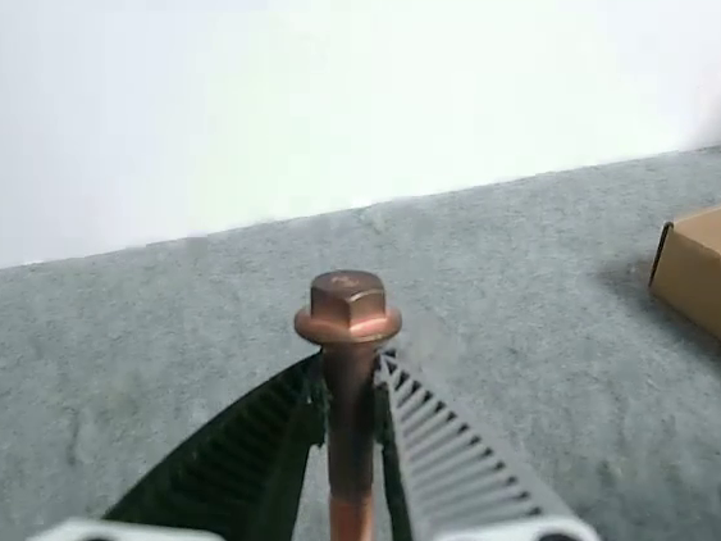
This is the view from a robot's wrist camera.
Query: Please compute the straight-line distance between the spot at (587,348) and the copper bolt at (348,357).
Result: Approx. 24.7 centimetres.
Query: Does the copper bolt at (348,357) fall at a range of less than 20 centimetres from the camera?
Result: Yes.
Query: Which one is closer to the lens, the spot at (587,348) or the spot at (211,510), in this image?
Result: The spot at (211,510).
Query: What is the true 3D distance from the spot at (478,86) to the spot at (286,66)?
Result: Approx. 15.6 centimetres.
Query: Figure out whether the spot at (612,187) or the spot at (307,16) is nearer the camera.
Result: The spot at (307,16).
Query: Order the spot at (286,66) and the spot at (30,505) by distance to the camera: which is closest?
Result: The spot at (30,505).
